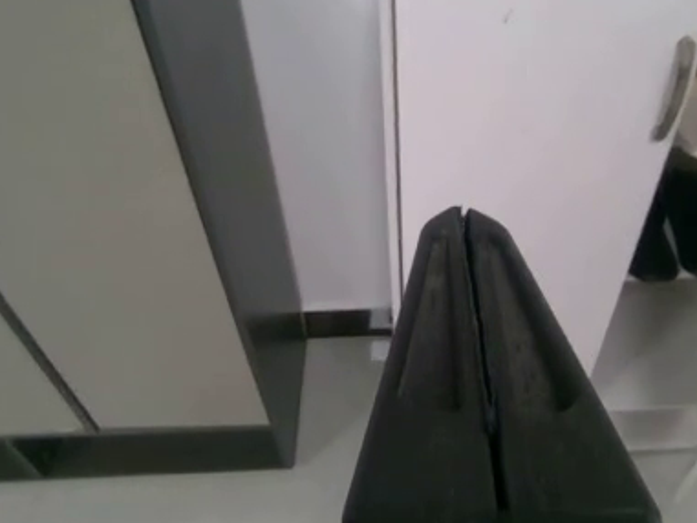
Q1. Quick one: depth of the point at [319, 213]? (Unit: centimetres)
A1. Looks like 102.9cm.

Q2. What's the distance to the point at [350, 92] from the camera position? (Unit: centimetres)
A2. Somewhere near 87.1cm.

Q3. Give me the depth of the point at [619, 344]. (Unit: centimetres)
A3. It's roughly 97.1cm from the lens.

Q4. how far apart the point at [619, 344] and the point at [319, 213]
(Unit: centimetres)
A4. roughly 55.7cm

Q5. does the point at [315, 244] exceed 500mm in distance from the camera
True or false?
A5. True

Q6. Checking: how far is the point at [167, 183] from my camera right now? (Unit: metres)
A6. Roughly 0.619m.

